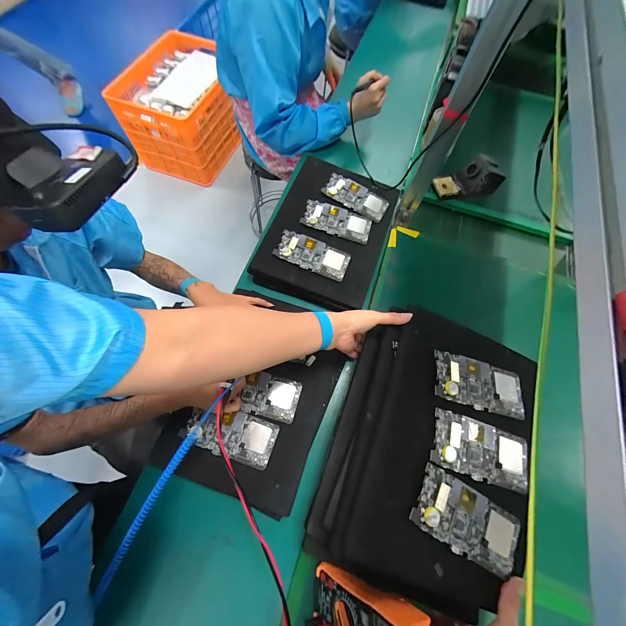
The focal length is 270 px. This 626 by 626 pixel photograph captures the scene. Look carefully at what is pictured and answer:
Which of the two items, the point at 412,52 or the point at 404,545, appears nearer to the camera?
the point at 404,545

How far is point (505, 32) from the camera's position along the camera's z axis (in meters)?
0.32

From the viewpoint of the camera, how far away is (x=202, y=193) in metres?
1.43

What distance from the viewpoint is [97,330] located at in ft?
0.70

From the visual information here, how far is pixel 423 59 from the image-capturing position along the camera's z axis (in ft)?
2.77

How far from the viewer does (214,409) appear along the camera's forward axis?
452 mm

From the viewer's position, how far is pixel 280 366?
50.7 centimetres

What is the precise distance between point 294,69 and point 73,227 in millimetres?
644

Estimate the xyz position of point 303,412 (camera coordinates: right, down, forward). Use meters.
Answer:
(-0.018, 0.180, 0.487)

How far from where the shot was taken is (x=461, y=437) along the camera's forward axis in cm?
36.7

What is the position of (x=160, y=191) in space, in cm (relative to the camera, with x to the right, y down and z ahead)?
(-77.0, -60.9, 135.8)

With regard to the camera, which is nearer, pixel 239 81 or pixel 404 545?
pixel 404 545

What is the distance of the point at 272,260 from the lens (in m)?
0.56

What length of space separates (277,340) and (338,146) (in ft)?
2.10

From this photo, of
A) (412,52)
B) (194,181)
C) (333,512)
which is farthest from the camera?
(194,181)

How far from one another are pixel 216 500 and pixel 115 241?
0.52m

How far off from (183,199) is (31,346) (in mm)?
1447

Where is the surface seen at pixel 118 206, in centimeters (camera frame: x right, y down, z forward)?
(-41.5, -22.9, 57.8)

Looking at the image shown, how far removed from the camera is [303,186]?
636 millimetres

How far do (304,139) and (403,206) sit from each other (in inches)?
12.55

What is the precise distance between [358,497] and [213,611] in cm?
31.3

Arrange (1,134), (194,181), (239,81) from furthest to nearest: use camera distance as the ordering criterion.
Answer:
(194,181) → (239,81) → (1,134)

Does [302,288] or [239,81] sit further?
[239,81]
